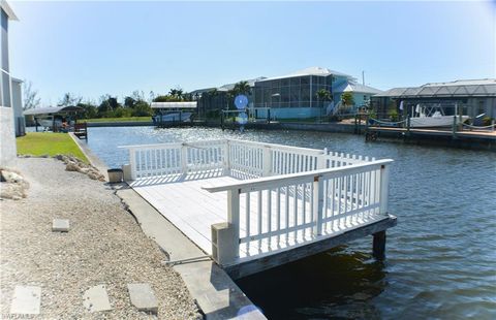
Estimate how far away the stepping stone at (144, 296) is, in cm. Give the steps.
Endpoints: (129, 298), (156, 298)
Physical size: about 23.4 cm
Size in the image = 156 - 129 = 27 px
Focal length: about 370 px
Depth = focal length * physical size / size in the image = 370 * 23.4 / 27 = 320.7 cm
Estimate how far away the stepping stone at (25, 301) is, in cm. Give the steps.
Endpoints: (11, 300), (41, 299)
Physical size: about 23.0 cm
Size in the image = sqrt((41 - 11)^2 + (300 - 299)^2) = 30 px
Depth = focal length * physical size / size in the image = 370 * 23.0 / 30 = 283.7 cm
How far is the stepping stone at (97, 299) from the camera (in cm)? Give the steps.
Endpoints: (82, 298), (109, 298)
Physical size: about 21.9 cm
Size in the image = 109 - 82 = 27 px
Depth = focal length * physical size / size in the image = 370 * 21.9 / 27 = 300.1 cm
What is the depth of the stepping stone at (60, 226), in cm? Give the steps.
Endpoints: (51, 225), (69, 225)
Physical size: about 22.2 cm
Size in the image = 69 - 51 = 18 px
Depth = focal length * physical size / size in the image = 370 * 22.2 / 18 = 456.3 cm
